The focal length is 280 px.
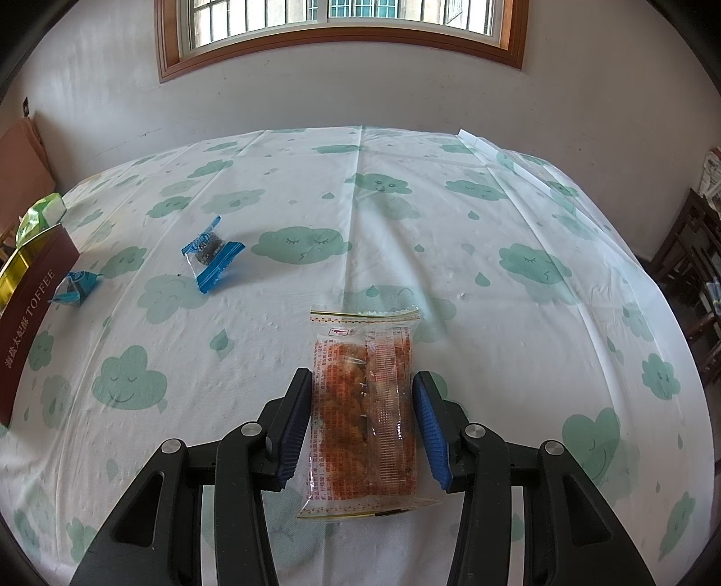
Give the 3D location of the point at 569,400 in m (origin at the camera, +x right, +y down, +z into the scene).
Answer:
(0.118, 0.054, 0.118)

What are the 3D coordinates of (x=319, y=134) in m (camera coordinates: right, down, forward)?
(-0.069, -0.280, 0.388)

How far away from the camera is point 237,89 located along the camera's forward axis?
806 mm

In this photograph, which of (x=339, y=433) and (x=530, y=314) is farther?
(x=530, y=314)

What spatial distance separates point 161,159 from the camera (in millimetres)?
385

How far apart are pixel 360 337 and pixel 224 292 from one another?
0.323 feet

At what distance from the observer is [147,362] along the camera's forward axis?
0.422 ft

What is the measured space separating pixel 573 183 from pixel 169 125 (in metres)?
1.553

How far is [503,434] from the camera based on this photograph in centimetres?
11.1

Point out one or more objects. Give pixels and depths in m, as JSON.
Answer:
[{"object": "cloud-print tablecloth", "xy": [495, 270], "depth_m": 0.183}, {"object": "orange snack packet", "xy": [362, 405], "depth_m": 0.104}]

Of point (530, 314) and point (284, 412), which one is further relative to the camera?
point (530, 314)

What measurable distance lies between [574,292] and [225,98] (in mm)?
1321

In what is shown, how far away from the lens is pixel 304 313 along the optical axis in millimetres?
155

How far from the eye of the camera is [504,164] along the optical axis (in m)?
0.324

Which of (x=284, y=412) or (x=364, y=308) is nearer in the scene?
(x=284, y=412)

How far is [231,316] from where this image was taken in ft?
0.501

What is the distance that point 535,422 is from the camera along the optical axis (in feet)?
0.371

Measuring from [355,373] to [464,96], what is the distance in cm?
113.3
